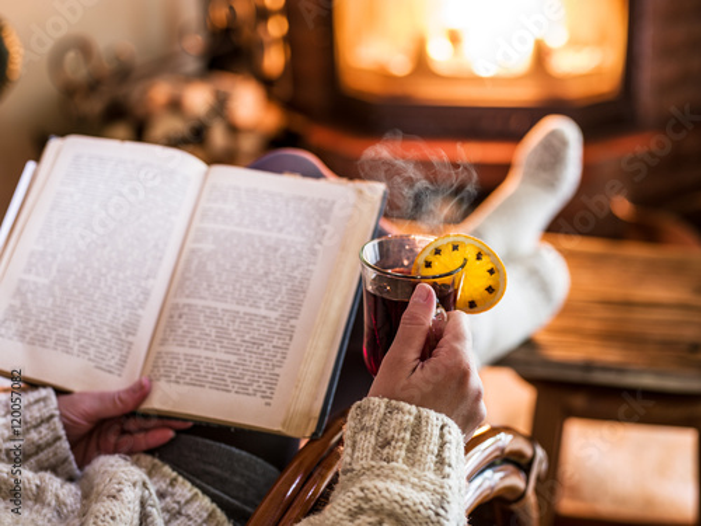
Input: What would a ruler say the sweater cuff at 403,438 is, lengthwise?
Output: 78 mm
Input: Measure the straight-line distance from the book page at 247,296 to the white wool sock at 530,190.
Output: 523 mm
Input: For a two-finger grasp, how wide is the glass mug at 398,292?
Output: 69 mm
Input: Would a ruler show the orange slice at 473,274 as wider than 30 mm?
Output: yes
Input: dist the sweater cuff at 403,438 to the orange slice at 473,274?
Output: 154 mm
